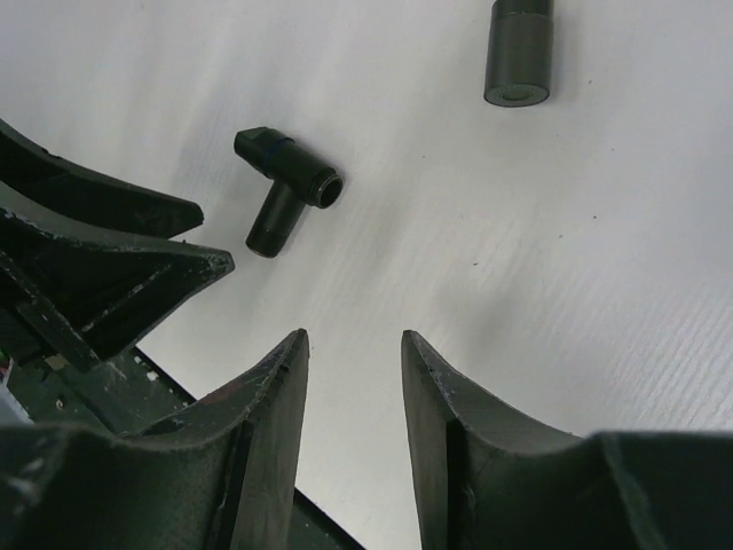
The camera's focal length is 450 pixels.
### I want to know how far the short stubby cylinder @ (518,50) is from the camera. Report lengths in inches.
7.3 inches, roughly.

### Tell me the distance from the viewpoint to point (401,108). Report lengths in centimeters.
23.2 centimeters from the camera.

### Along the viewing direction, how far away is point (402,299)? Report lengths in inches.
It's roughly 9.2 inches from the lens.

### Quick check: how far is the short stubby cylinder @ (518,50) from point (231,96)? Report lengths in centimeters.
I'd say 17.8 centimeters.

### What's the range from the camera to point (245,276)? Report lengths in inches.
Point (245,276) sits about 11.0 inches away.

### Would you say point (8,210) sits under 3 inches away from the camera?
no

